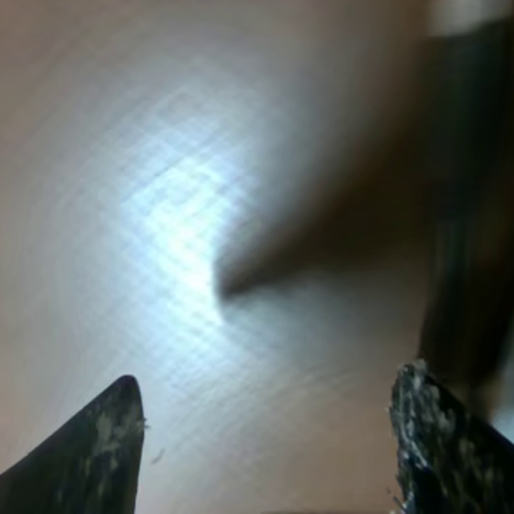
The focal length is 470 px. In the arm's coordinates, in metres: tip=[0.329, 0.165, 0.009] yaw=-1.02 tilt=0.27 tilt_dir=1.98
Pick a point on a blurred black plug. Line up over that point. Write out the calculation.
Blurred black plug: pixel (465, 150)
Spot straight below the gripper: (280, 361)
Offset right in the picture ≈ 0.032 m
Offset up in the picture ≈ 0.053 m
Picture right, in the arm's axes = (cos(yaw), sin(yaw)) = (cos(-1.02), sin(-1.02)) = (0.523, -0.852)
Picture up, in the arm's axes = (-sin(yaw), cos(yaw)) = (0.852, 0.523)
Move = offset right × picture right + offset up × picture up = 0.032 × (0.523, -0.852) + 0.053 × (0.852, 0.523) = (0.062, 0.000) m
New position = tip + move = (0.329, 0.165) + (0.062, 0.000) = (0.391, 0.165) m
Distance to move = √(0.062² + 0.000²) = 0.062 m
Lined up before moving (within 0.02 m)? 0.062 ≥ 0.02, so no
